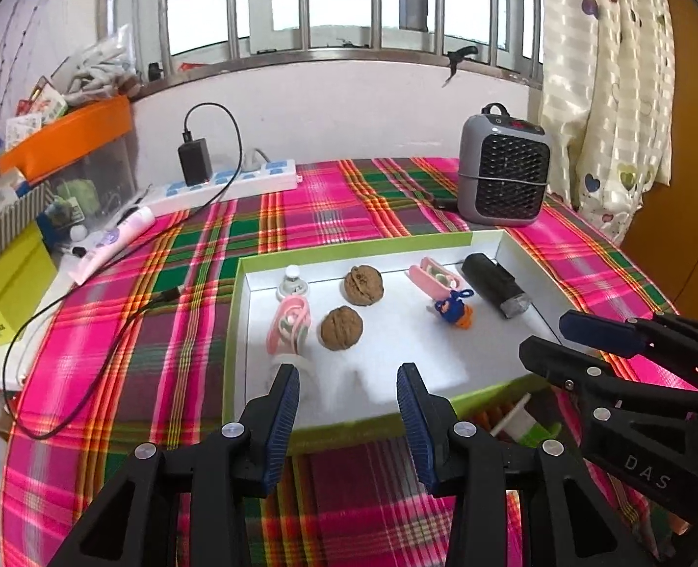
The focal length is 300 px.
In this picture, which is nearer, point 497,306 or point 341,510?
point 341,510

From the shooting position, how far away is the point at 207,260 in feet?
0.937

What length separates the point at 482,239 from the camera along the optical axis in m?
0.259

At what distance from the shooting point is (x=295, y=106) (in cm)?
51.1

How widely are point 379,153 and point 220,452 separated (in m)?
0.634

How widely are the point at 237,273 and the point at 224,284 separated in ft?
0.174

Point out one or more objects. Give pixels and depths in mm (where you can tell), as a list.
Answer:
- plaid tablecloth (338, 207): 366 mm
- white power strip (230, 185): 393 mm
- heart-print curtain (607, 85)
- black charger (194, 160): 375 mm
- orange-lidded bin (73, 158)
- grey heater (503, 178): 288 mm

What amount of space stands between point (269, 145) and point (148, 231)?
0.306 meters

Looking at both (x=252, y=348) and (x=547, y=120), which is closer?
(x=252, y=348)

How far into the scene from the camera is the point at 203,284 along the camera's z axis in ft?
0.841

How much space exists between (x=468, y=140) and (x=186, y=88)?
0.518m

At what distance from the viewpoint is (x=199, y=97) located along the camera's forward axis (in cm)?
45.3

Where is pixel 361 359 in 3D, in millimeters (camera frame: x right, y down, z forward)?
(8, 50, 195)

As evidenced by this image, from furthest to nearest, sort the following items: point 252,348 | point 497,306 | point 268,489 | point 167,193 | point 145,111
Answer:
point 145,111, point 167,193, point 497,306, point 252,348, point 268,489

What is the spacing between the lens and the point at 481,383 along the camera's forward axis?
0.177 meters

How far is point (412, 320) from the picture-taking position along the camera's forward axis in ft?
0.725

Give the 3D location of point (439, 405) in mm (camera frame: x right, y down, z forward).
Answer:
(29, 39, 89)

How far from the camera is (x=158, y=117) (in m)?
0.450
